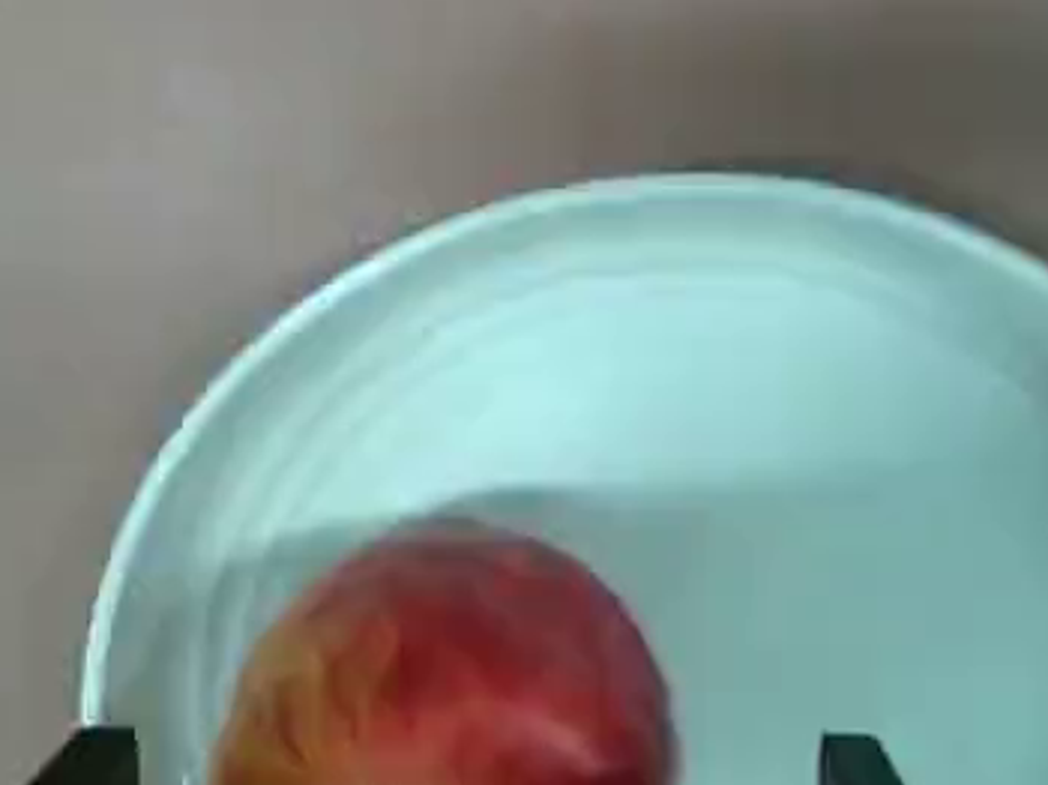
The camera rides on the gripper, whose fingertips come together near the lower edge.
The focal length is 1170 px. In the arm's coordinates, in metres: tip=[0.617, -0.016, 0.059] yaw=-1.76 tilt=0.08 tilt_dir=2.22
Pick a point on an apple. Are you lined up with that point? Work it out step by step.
Apple: pixel (444, 768)
Going straight down, the gripper lands at: (485, 750)
Gap right in the picture: about -0.005 m
Gap up in the picture: about 0.003 m
Picture right, in the arm's axes = (cos(yaw), sin(yaw)) = (cos(-1.76), sin(-1.76)) = (-0.188, -0.982)
Picture up, in the arm's axes = (-sin(yaw), cos(yaw)) = (0.982, -0.188)
Move = gap right * picture right + gap up * picture up = -0.005 * (-0.188, -0.982) + 0.003 * (0.982, -0.188) = (0.004, 0.004) m
Goal = tip + move = (0.617, -0.016) + (0.004, 0.004) = (0.621, -0.012) m
Distance to move = sqrt(0.004^2 + 0.004^2) = 0.006 m
Lined up (within 0.02 m)? 0.006 < 0.02, so yes
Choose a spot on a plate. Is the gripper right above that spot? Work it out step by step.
Plate: pixel (896, 492)
Going straight down, the gripper lands at: (485, 750)
Gap right in the picture: about 0.064 m
Gap up in the picture: about 0.022 m
Picture right, in the arm's axes = (cos(yaw), sin(yaw)) = (cos(-1.76), sin(-1.76)) = (-0.188, -0.982)
Picture up, in the arm's axes = (-sin(yaw), cos(yaw)) = (0.982, -0.188)
Move = gap right * picture right + gap up * picture up = 0.064 * (-0.188, -0.982) + 0.022 * (0.982, -0.188) = (0.010, -0.067) m
Goal = tip + move = (0.617, -0.016) + (0.010, -0.067) = (0.627, -0.083) m
Distance to move = sqrt(0.010^2 + (-0.067)^2) = 0.068 m
Lined up (within 0.02 m)? 0.068 >= 0.02, so no
